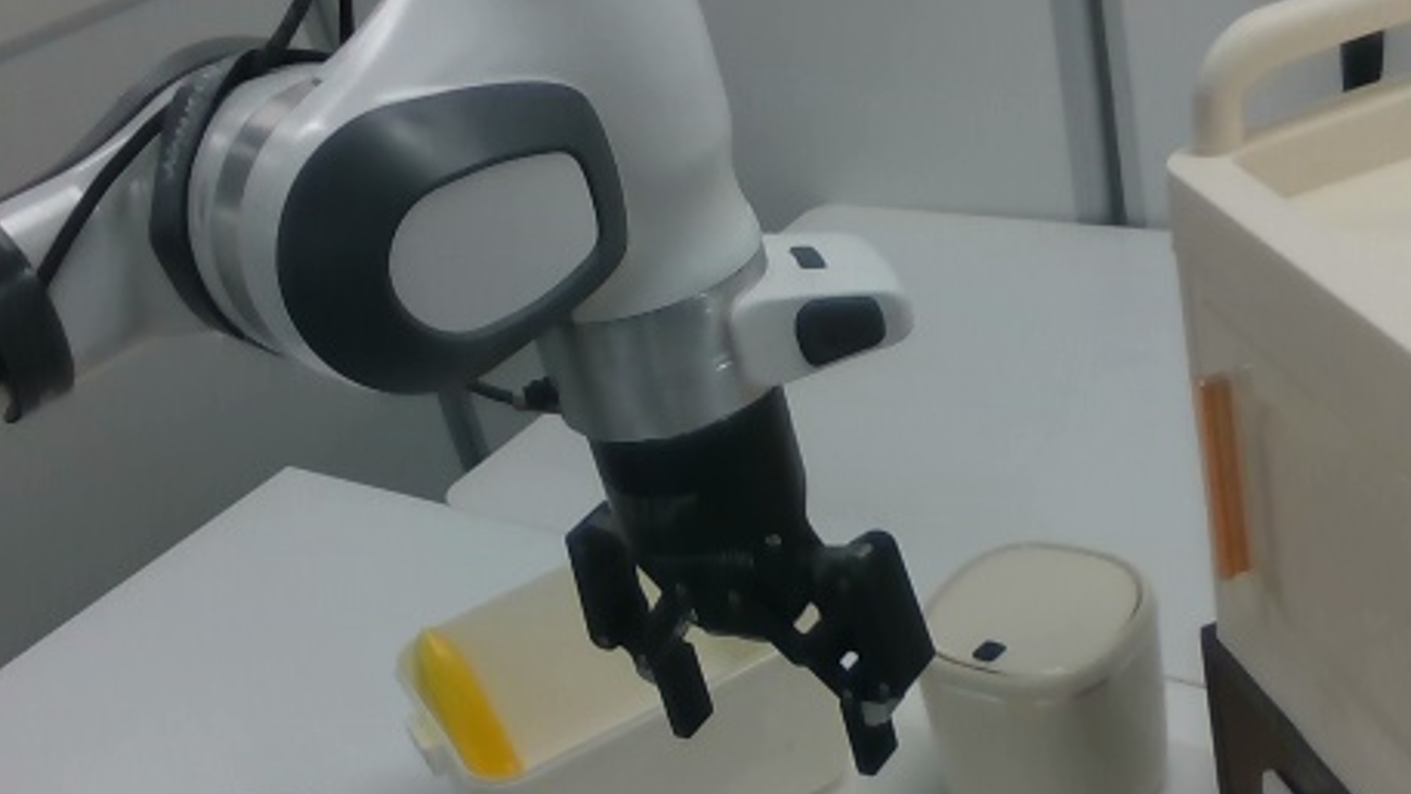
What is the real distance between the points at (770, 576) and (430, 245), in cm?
20.8
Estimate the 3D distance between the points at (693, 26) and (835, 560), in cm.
19.8
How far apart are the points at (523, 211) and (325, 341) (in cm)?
7.0
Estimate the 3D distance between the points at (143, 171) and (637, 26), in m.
0.170
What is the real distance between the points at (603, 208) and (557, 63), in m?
0.046
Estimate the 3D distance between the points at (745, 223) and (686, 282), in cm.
3.4
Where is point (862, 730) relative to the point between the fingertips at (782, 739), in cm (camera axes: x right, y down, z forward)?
3.1, -0.8, -4.5
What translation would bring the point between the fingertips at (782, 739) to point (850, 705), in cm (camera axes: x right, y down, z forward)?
2.5, -1.8, -5.2
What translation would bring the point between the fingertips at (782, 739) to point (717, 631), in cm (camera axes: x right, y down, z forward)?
-2.6, -4.6, -3.5
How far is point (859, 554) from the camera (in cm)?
68.3
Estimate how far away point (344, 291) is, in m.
0.546
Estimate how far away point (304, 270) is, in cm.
54.4
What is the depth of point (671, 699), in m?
0.779
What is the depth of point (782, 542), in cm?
69.0
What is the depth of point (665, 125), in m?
0.597
